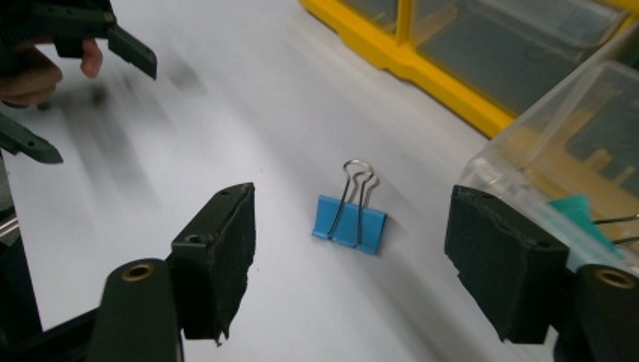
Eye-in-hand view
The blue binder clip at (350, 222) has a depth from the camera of 20 cm.
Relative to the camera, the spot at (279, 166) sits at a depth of 24 cm.
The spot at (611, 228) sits 18 cm from the camera.
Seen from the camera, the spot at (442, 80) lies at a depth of 23 cm.
